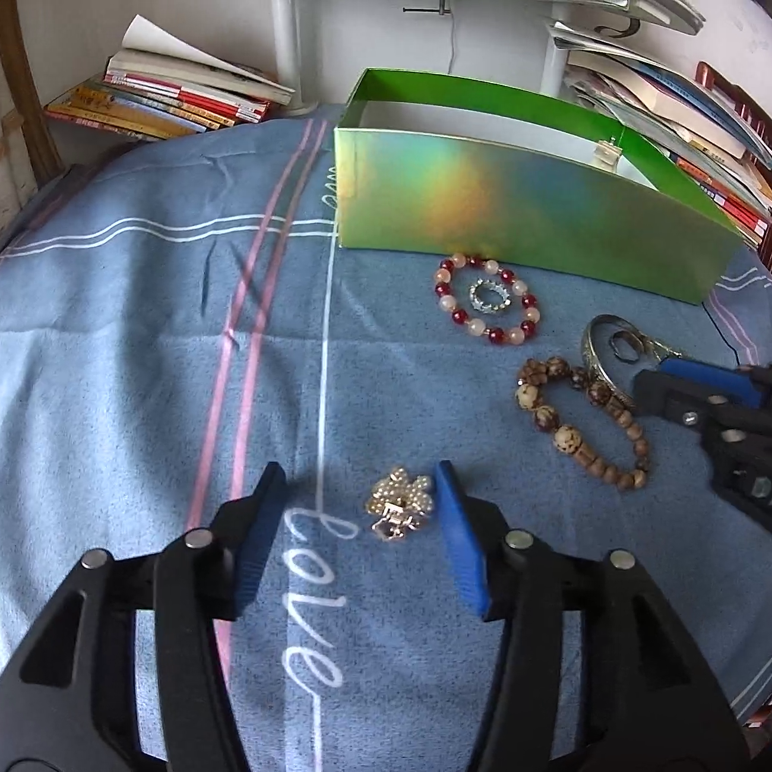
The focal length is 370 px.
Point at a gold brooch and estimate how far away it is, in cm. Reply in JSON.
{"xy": [401, 502], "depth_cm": 11.3}
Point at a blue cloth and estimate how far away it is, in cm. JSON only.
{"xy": [61, 416], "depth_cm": 13.8}
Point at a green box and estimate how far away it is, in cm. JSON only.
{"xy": [411, 191], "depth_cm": 16.1}
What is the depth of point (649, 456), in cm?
12.6
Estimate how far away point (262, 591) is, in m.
0.10
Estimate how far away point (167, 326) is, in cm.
16.8
